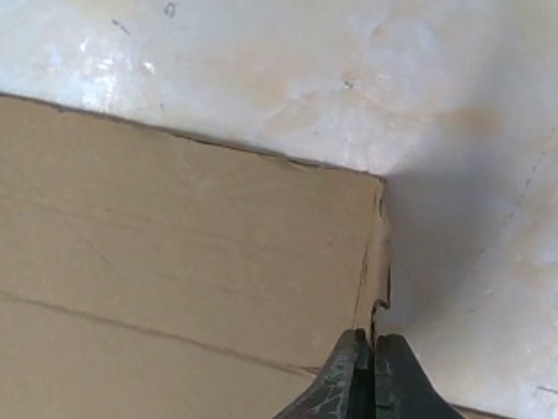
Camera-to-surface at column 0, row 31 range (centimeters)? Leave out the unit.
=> 20.2
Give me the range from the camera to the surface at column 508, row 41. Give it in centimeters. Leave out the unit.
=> 16.3
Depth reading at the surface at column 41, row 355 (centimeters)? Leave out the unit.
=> 22.5
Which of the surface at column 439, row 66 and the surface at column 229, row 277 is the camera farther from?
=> surface at column 229, row 277
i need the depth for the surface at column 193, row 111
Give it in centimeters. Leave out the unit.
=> 19.1
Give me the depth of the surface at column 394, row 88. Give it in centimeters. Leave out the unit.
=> 17.4
